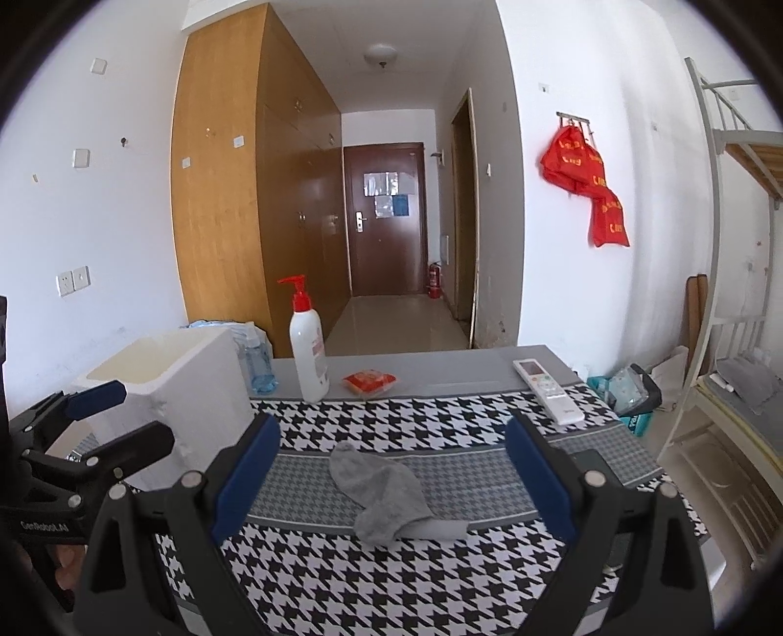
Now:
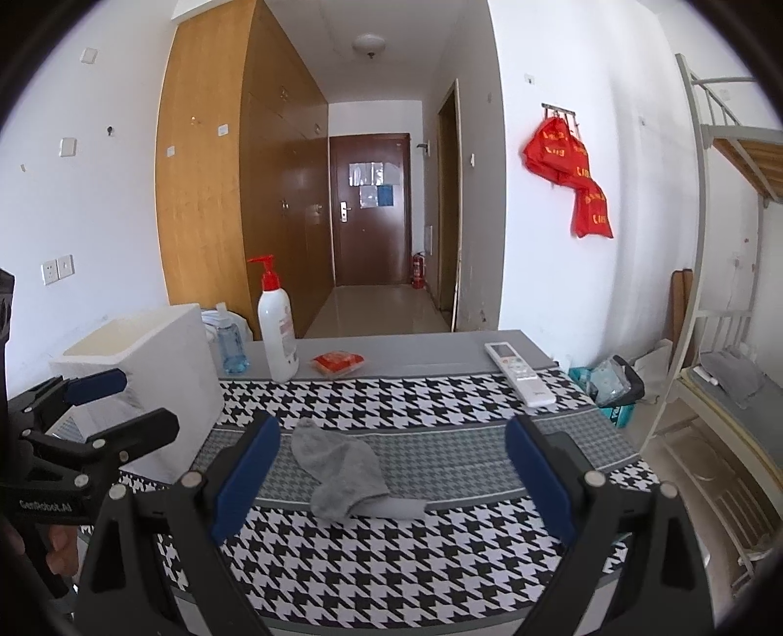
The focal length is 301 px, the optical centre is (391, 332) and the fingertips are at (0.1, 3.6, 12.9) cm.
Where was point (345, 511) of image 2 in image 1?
[391, 535]
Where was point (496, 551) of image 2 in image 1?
[534, 566]
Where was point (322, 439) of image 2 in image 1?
[361, 463]
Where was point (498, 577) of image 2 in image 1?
[537, 591]
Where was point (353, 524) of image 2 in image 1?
[397, 546]
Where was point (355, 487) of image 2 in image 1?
[400, 511]
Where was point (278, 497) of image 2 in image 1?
[319, 521]
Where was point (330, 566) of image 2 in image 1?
[376, 588]
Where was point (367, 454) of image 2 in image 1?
[409, 478]
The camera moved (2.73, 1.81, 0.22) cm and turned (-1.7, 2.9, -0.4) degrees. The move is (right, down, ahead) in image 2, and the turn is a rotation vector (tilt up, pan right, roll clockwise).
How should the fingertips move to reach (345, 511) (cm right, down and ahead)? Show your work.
Match in image 1: (391, 535)
Lens distortion: too large to triangulate
Depth ≈ 22.0 cm
Right of the camera ≈ -4.0 cm
Down from the camera ≈ 15.1 cm
Offset = (right, down, depth) - fingertips = (-4.0, 15.1, 22.0) - (0.1, 3.6, 12.9) = (-4.1, 11.5, 9.1) cm
Between the fingers? no
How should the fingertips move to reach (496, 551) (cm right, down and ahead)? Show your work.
Match in image 1: (534, 566)
Lens distortion: too large to triangulate
Depth ≈ 19.4 cm
Right of the camera ≈ 9.0 cm
Down from the camera ≈ 18.6 cm
Offset = (right, down, depth) - fingertips = (9.0, 18.6, 19.4) - (0.1, 3.6, 12.9) = (8.9, 15.0, 6.5) cm
Between the fingers? no
